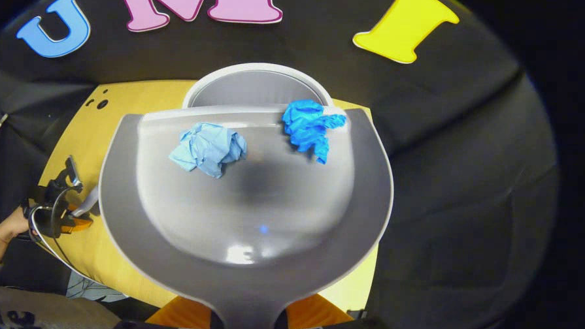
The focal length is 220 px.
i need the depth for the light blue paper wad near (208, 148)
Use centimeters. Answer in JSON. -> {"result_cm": 15.5}
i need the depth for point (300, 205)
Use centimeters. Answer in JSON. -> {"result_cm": 16.5}
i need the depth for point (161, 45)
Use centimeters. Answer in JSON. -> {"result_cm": 39.4}
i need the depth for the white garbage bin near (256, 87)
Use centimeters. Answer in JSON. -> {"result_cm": 39.2}
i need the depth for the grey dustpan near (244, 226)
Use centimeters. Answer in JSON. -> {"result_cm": 15.0}
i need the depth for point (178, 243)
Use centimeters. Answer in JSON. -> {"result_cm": 12.9}
